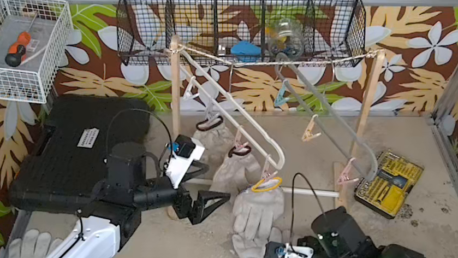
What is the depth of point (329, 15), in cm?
98.0
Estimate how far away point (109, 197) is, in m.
0.675
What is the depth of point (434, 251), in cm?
95.3
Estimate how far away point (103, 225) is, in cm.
59.9
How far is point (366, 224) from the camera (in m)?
0.996
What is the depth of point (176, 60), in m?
0.736
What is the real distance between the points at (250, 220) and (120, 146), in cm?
40.7
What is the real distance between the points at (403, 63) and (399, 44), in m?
0.071
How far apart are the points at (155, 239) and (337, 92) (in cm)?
67.8
